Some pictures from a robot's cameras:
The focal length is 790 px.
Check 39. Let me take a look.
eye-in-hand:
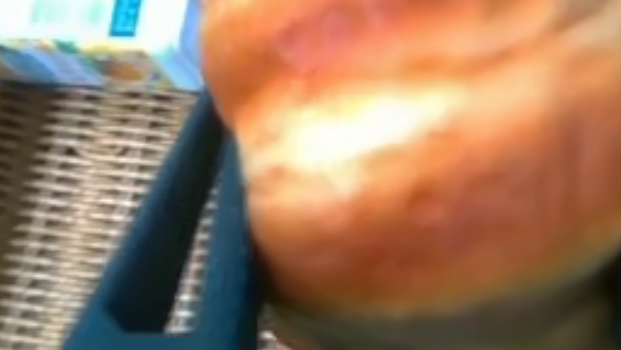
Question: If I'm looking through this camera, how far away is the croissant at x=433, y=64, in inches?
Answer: 3.3 inches.

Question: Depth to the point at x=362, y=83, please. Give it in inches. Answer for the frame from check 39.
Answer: 3.4 inches.

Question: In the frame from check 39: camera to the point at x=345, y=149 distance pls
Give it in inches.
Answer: 3.3 inches.

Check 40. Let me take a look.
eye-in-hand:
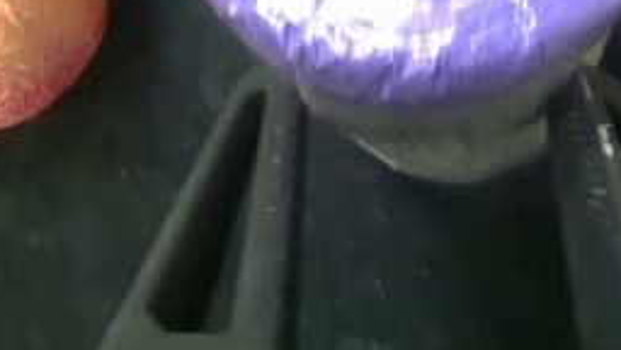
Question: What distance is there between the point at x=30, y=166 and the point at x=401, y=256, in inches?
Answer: 4.0 inches.

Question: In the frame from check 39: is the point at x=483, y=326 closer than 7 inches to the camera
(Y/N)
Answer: Y.

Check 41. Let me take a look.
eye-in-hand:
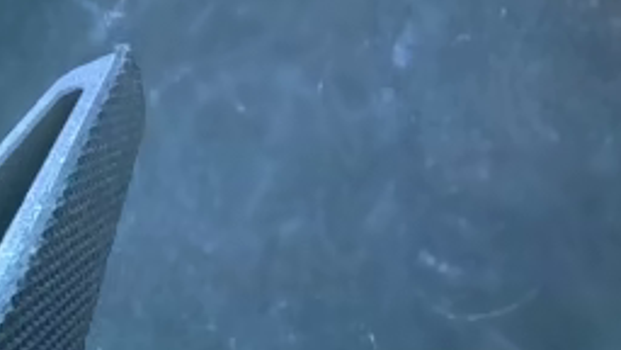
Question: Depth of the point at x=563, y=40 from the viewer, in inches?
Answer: 10.5 inches.

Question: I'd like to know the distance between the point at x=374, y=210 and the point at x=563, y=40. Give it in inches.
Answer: 3.5 inches.

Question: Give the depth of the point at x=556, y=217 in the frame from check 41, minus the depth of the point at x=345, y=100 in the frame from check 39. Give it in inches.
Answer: 6.7 inches.

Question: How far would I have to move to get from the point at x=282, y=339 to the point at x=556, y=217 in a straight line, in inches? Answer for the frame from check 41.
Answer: 3.9 inches.

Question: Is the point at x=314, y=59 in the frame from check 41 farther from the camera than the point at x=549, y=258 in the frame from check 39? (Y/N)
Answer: Y.

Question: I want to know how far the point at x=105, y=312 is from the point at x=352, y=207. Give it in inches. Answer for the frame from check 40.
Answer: 2.8 inches.

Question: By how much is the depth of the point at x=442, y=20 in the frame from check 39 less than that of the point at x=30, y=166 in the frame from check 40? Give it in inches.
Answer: 5.3 inches.

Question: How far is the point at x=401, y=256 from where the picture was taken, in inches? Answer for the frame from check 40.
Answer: 7.8 inches.

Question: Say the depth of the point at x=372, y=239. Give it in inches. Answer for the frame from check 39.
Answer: 3.4 inches.

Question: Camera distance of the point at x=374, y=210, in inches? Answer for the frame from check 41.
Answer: 10.7 inches.

